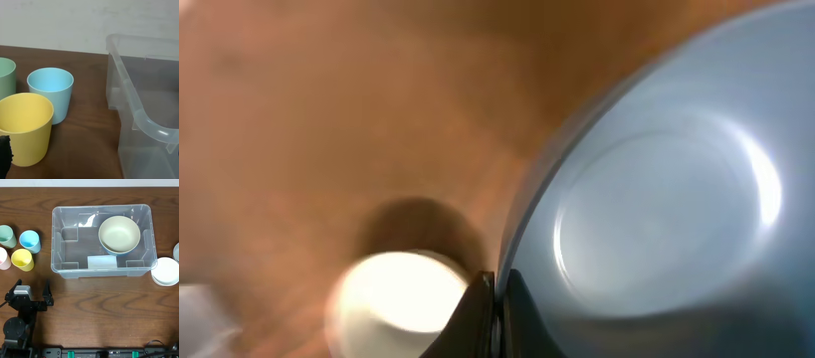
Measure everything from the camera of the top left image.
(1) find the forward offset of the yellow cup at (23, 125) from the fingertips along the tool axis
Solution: 146 mm or so.
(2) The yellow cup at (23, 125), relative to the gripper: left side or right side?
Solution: For the yellow cup at (23, 125), it's left.
